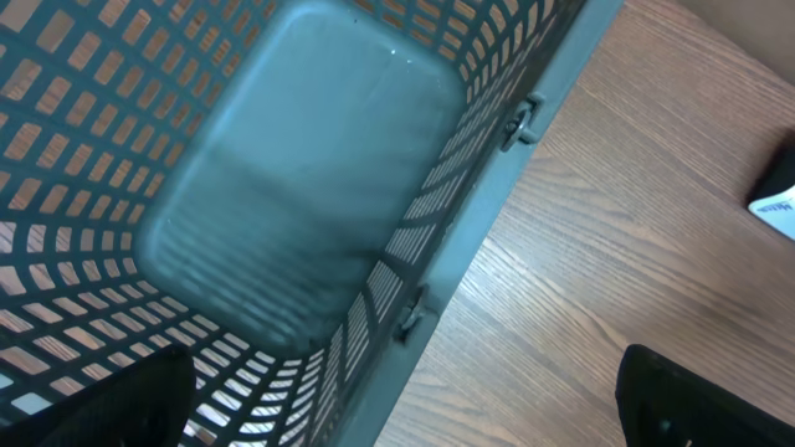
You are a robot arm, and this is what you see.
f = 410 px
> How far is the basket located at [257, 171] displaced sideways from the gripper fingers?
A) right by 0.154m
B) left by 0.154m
B)
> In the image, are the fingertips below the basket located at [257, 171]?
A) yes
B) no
A)
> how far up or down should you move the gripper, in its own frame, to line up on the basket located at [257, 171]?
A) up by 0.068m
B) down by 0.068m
B)
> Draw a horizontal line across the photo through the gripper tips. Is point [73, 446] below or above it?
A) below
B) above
A)
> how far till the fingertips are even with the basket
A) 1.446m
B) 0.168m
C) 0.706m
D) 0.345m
D)
